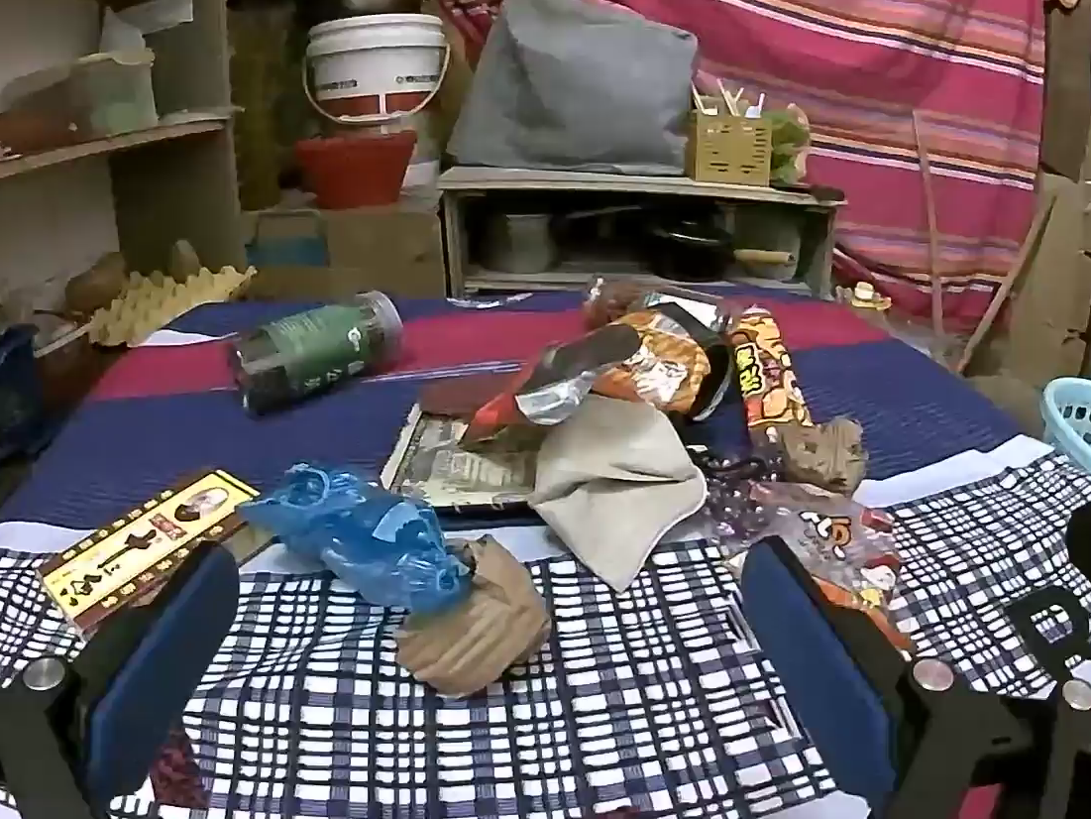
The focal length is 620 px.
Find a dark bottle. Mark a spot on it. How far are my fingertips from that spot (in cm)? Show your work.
Where the fingertips would meet: at (485, 535), depth ≈ 13.1 cm
Dark bottle: at (317, 349), depth ≈ 41.9 cm
Ahead = object depth - fingertip depth = 41.9 - 13.1 = 28.8 cm
Right of the fingertips ≈ -11.8 cm
Down from the fingertips ≈ -5.3 cm
Total distance = sqrt(ahead^2 + right^2 + down^2) = sqrt(28.8^2 + (-11.8)^2 + (-5.3)^2) = 31.6 cm
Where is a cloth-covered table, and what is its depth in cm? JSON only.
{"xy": [586, 736], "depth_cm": 18.8}
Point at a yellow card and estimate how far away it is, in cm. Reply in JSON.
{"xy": [151, 548], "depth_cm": 25.1}
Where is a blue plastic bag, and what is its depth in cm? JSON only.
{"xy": [358, 531], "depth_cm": 21.9}
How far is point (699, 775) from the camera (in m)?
0.166
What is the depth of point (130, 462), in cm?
35.1
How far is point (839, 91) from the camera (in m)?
1.249
